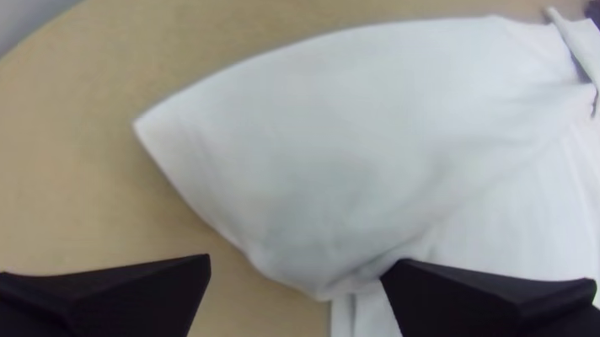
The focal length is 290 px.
Now determine: the spot at pixel [254, 321] or the spot at pixel [455, 7], which is farther from the camera? the spot at pixel [455, 7]
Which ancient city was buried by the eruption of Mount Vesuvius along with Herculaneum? Pompeii was buried by the eruption in AD 79.
From the camera's point of view, is the t-shirt at pixel [365, 142] more than 200 millimetres away? (yes/no) no
When you look at this photo, can you tell me which of the two, the spot at pixel [238, 23] or the spot at pixel [131, 218], is positioned farther away from the camera that took it? the spot at pixel [238, 23]
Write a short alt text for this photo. A robot gripper hovers over a piece of white fabric on a tan surface.
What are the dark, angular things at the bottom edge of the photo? Gripper fingers
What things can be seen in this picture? A white cloth garment, a tan tabletop and two black gripper fingers are in view.
